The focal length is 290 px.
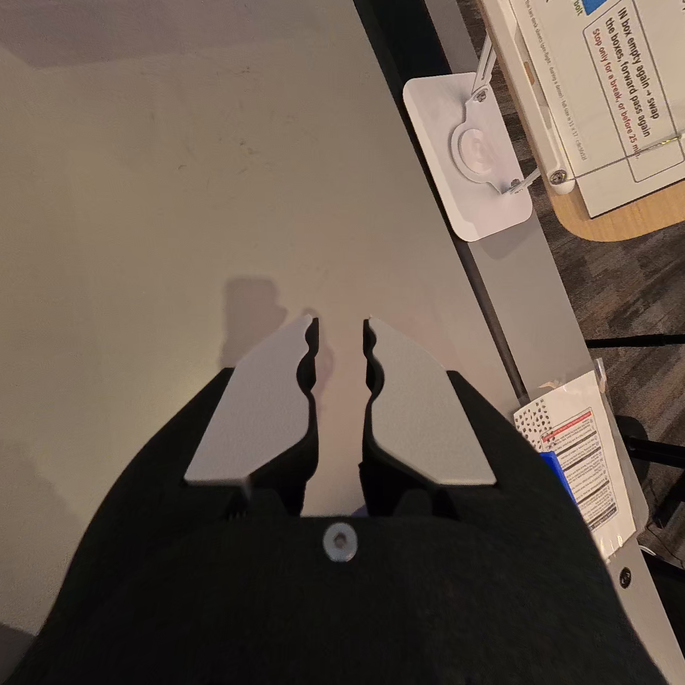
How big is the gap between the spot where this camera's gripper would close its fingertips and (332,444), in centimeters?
20.8

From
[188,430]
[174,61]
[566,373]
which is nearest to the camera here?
[188,430]

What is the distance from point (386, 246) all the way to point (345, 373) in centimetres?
16.2

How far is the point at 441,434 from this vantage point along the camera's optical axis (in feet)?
0.238

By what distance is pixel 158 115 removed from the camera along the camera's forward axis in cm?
27.4

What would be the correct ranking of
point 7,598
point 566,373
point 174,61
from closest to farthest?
point 7,598, point 174,61, point 566,373

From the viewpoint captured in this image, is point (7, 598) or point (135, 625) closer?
point (135, 625)

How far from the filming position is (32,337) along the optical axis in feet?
0.759

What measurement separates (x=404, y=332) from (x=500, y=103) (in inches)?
37.36

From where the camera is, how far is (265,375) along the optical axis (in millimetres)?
91

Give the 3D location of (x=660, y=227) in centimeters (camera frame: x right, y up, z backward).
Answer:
(26.8, 9.7, -24.3)

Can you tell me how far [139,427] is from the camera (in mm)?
253

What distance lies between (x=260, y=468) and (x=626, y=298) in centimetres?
247.0

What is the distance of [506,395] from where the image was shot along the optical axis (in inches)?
15.87

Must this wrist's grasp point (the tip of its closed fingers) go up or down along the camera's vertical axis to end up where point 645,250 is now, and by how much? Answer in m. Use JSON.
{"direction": "up", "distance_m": 0.595}

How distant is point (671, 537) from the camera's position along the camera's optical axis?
173.4cm

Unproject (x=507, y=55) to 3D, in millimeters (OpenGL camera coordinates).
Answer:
(141, 247, -247)

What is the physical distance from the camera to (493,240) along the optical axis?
41.5 centimetres

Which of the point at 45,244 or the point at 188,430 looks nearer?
the point at 188,430

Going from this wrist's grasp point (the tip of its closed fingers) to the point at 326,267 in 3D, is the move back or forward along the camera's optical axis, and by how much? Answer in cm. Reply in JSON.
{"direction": "forward", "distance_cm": 18.1}

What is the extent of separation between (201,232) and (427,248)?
0.266 metres

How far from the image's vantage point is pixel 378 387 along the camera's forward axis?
8.8cm

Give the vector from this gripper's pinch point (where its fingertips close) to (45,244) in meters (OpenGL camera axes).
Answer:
(-0.245, 0.072, -0.095)

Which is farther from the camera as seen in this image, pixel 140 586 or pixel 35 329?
pixel 35 329

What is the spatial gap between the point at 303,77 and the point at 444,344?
1.167 ft

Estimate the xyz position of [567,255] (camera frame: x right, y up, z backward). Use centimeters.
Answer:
(124.9, 48.0, -159.6)

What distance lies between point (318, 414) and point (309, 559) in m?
0.267
